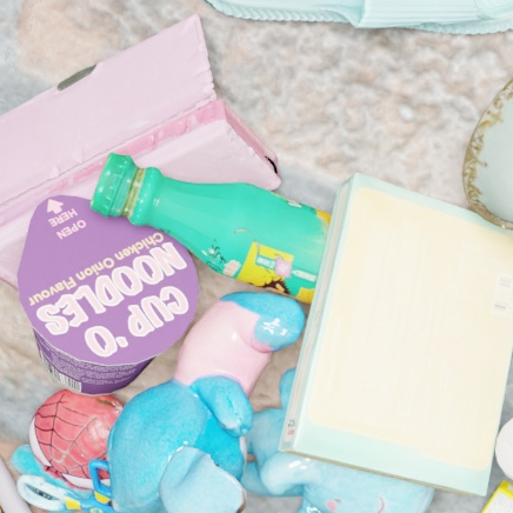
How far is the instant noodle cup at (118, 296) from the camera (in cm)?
80.0
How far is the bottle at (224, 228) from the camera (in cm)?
76.7
